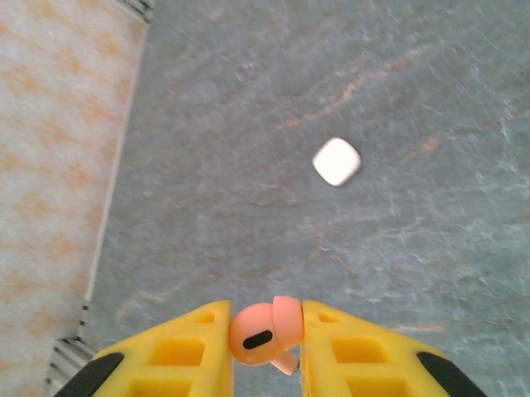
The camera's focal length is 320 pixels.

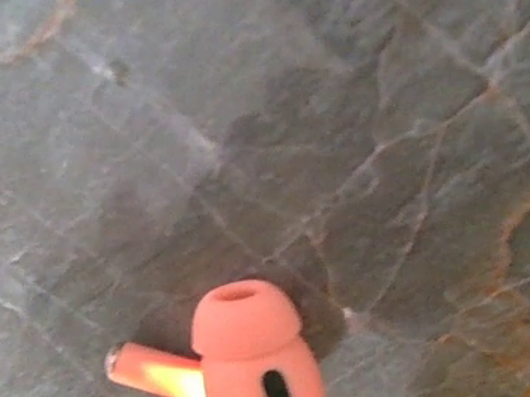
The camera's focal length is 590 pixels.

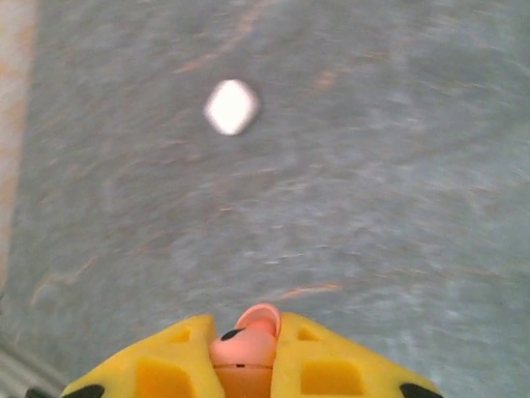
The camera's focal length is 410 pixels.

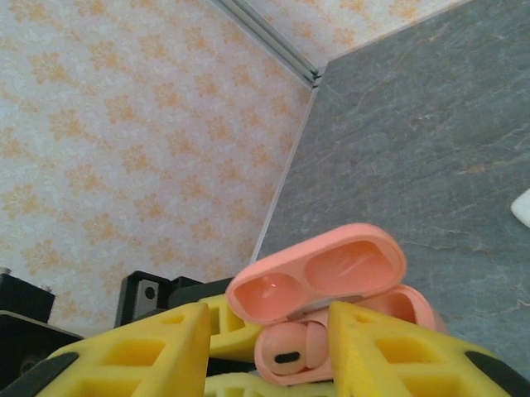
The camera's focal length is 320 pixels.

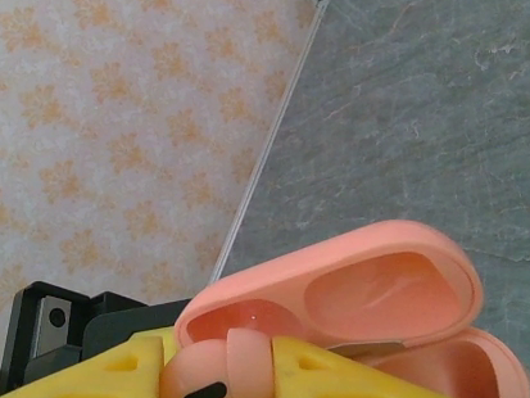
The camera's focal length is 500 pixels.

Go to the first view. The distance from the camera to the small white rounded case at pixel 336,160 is 0.344 m.
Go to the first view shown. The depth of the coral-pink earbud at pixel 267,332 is 0.083 m.
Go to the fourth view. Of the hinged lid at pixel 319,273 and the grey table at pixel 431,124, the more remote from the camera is the grey table.
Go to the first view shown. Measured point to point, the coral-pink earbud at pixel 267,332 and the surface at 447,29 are 0.365 m apart.
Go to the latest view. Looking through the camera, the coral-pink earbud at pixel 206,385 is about 0.082 m away.
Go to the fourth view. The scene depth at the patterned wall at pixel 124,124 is 0.599 m.
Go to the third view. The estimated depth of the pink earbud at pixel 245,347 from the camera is 0.077 m.
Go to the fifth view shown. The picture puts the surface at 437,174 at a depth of 0.486 m.
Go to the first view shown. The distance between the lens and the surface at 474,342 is 0.267 m.
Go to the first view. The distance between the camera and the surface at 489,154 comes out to 0.285 m.
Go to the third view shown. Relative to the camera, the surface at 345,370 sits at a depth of 0.072 m.
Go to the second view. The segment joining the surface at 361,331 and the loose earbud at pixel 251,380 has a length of 0.016 m.
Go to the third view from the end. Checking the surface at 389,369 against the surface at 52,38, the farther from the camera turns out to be the surface at 52,38.
